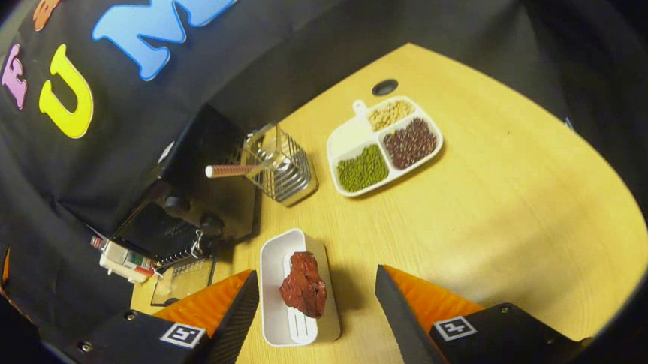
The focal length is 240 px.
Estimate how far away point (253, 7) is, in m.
0.409
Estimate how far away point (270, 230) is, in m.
0.367
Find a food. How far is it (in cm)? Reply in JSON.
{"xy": [360, 171], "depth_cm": 31.8}
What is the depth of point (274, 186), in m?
0.373
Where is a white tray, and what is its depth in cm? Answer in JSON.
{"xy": [354, 136], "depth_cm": 37.1}
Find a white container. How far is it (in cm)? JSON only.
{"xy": [290, 329], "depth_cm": 22.0}
